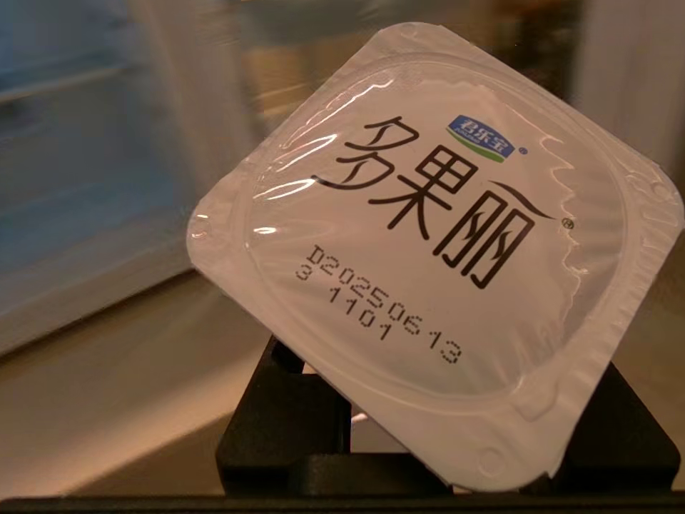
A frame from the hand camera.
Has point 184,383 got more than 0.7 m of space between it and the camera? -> no
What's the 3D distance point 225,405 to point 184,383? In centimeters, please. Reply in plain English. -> Straight-line distance, point 225,405 to point 184,383: 4.8 cm.
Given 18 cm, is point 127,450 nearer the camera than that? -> no
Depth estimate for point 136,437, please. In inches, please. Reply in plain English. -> Along the camera's viewing axis, point 136,437 is 14.8 in out.
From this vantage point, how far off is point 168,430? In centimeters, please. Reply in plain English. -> From the viewpoint of this photo, point 168,430 is 37.9 cm away.
